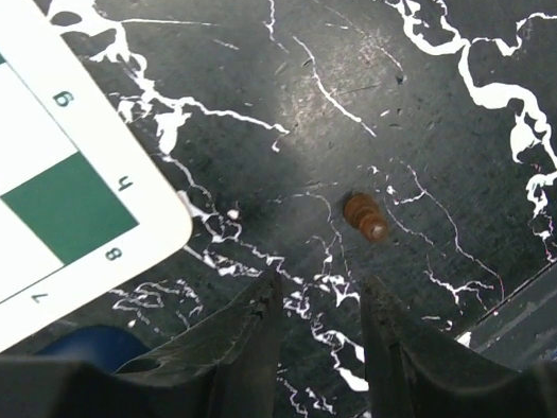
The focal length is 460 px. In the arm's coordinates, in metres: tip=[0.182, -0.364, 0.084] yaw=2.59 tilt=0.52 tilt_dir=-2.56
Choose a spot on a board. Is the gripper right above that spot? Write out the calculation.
Board: pixel (36, 210)
Going straight down, the gripper lands at: (287, 210)
Error right in the image: about -0.102 m
Error up in the image: about 0.009 m
Image right, in the arm's axes = (cos(yaw), sin(yaw)) = (cos(2.59), sin(2.59)) = (-0.852, 0.524)
Image up, in the arm's axes = (-sin(yaw), cos(yaw)) = (-0.524, -0.852)
Move = error right * image right + error up * image up = -0.102 * (-0.852, 0.524) + 0.009 * (-0.524, -0.852) = (0.082, -0.061) m
Target = tip + move = (0.182, -0.364) + (0.082, -0.061) = (0.264, -0.425) m
Distance to move = sqrt(0.082^2 + (-0.061)^2) = 0.102 m
Lined up (within 0.02 m)? 0.102 >= 0.02, so no
